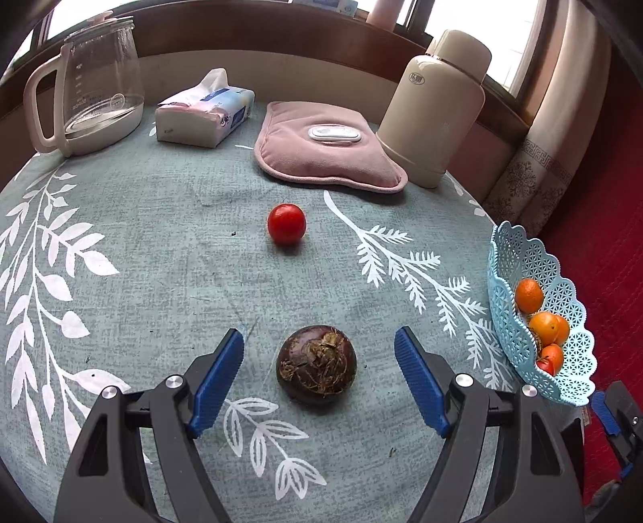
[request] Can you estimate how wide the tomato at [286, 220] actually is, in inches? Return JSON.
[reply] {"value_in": 1.1}
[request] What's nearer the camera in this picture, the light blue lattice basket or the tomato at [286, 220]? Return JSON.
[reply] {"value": "tomato"}
